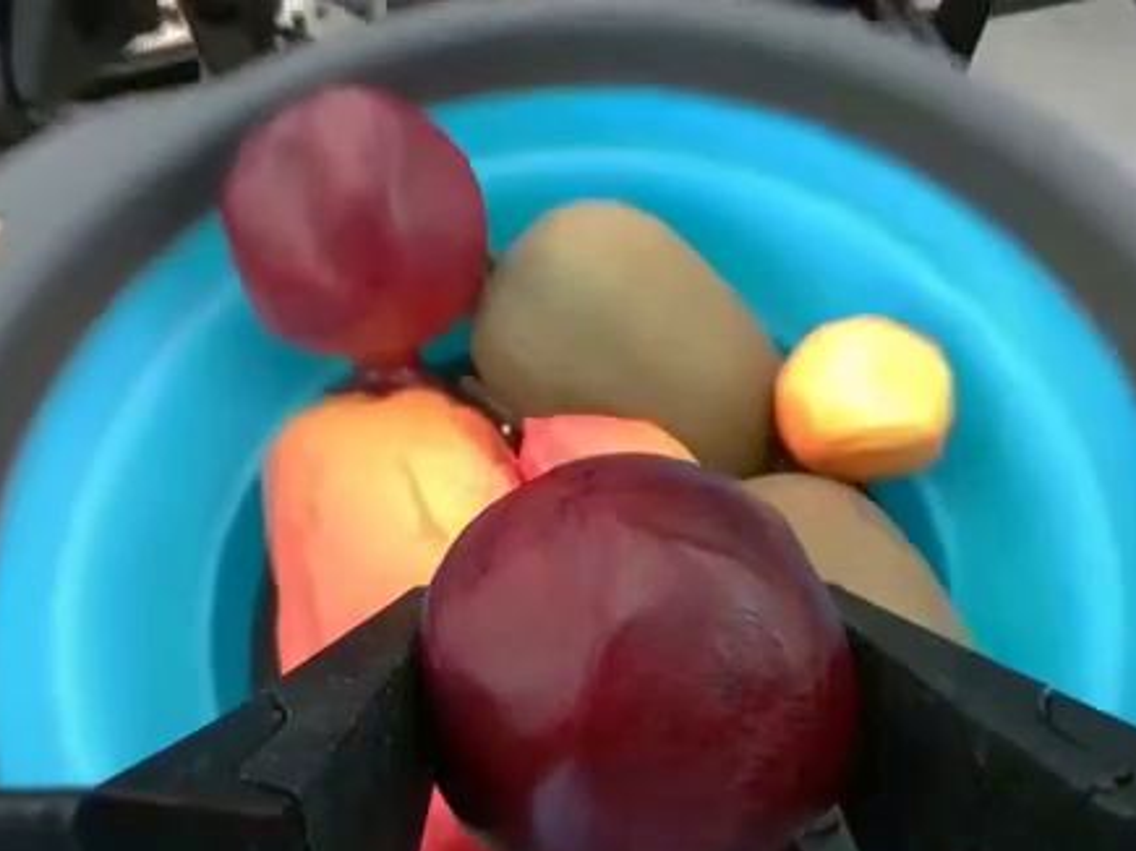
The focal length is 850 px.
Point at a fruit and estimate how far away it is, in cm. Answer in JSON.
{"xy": [641, 680], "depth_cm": 7.7}
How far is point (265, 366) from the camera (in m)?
0.17
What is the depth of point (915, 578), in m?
0.13
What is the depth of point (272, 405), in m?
0.17
